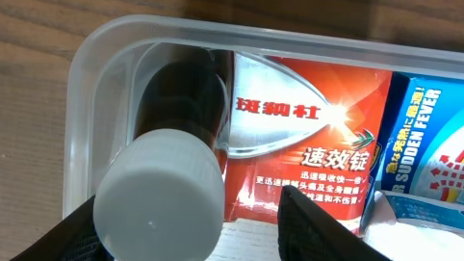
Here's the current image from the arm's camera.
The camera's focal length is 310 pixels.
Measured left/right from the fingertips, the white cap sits 5 mm to the left.
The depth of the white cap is 66 mm.
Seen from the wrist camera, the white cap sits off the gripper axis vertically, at 23 mm up.
